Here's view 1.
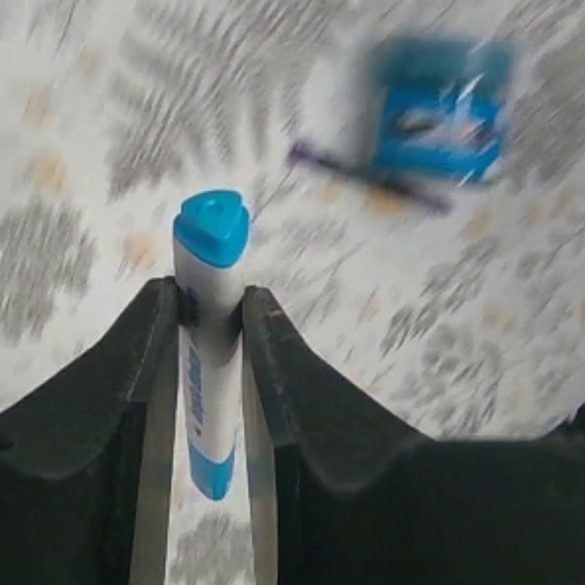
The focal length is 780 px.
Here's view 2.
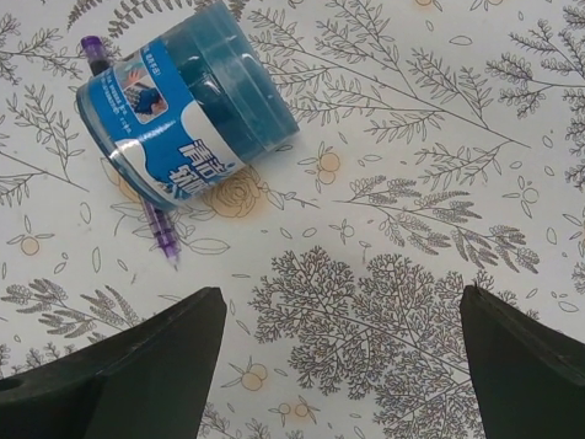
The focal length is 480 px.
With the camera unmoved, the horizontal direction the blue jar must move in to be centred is right.
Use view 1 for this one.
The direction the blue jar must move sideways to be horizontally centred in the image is left.
